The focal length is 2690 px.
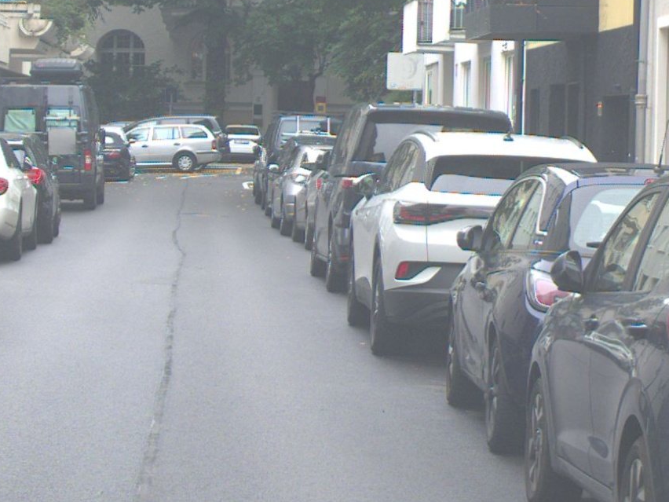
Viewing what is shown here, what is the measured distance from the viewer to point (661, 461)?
30.0 feet

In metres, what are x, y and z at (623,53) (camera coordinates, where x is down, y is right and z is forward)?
(-2.64, 3.91, 36.45)

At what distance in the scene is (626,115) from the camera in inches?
1423

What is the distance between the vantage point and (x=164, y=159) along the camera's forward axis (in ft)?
261

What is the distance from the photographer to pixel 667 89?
32.4 m

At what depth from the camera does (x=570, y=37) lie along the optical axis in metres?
38.3

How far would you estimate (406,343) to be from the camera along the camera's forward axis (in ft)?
62.4

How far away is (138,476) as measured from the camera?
39.8ft

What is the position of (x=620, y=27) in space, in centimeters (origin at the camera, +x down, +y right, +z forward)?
(-301, 388, 3657)

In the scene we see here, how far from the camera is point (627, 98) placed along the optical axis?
36.1 metres

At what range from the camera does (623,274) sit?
11.0m
